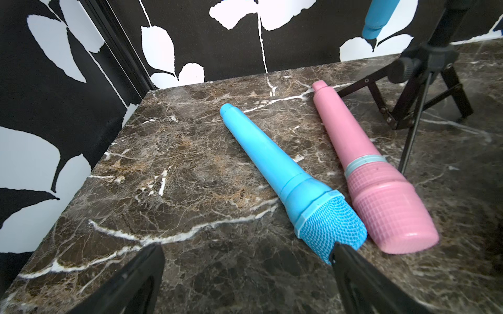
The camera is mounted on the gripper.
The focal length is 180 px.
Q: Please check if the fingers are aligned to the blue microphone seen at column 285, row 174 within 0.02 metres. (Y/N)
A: N
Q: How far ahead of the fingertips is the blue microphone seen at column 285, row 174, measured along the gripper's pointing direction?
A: Estimated 7.6 centimetres.
